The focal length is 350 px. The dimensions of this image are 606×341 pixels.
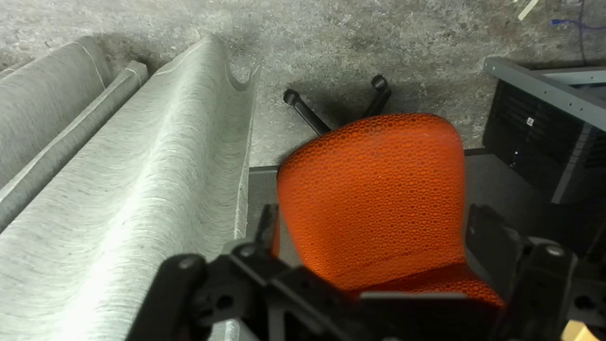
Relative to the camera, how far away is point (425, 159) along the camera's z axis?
2.975 feet

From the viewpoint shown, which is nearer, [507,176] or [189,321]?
[189,321]

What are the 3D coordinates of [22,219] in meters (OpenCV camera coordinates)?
(-0.401, 0.067, 0.492)

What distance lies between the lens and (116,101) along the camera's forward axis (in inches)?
36.42

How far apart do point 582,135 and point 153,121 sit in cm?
119.0

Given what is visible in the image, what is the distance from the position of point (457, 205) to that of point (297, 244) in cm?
46.7

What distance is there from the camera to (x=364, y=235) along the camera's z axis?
0.980 meters

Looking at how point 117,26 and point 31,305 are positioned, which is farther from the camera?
point 117,26

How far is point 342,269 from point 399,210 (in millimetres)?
241

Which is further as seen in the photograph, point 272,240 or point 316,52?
point 316,52

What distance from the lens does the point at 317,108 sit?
141.1cm

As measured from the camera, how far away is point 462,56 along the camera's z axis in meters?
1.335

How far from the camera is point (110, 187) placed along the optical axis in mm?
620

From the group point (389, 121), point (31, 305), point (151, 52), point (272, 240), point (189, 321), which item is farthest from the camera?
point (151, 52)

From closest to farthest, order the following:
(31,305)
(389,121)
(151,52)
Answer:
(31,305)
(389,121)
(151,52)

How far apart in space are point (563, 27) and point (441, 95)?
1.591 feet

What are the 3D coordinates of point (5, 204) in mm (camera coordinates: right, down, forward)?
(-453, 49, 526)

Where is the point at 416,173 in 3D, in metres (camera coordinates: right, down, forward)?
(0.296, 0.003, 0.922)

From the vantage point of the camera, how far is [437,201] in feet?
3.151

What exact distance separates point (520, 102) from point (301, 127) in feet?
2.690

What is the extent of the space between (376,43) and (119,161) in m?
0.980

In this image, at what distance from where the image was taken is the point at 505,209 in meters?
1.568

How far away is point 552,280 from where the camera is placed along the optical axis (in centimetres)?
9.2
